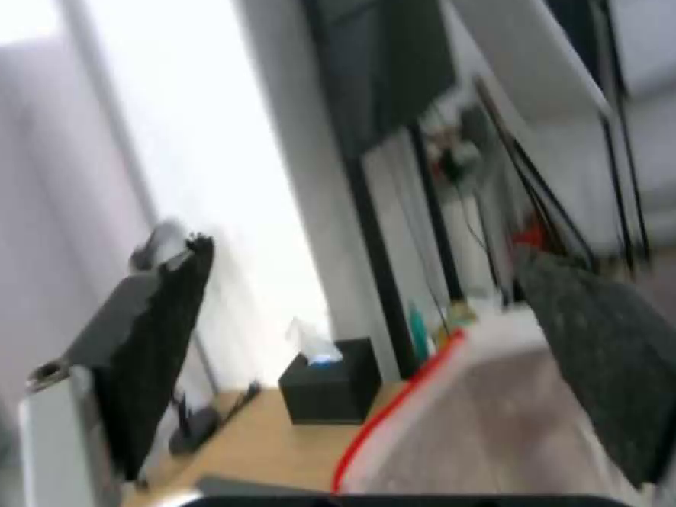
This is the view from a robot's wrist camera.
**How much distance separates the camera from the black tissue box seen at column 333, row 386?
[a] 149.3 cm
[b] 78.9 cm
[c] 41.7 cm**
b

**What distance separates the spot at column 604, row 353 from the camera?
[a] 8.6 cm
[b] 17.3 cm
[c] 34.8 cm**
a

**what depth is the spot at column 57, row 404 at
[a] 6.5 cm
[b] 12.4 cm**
a

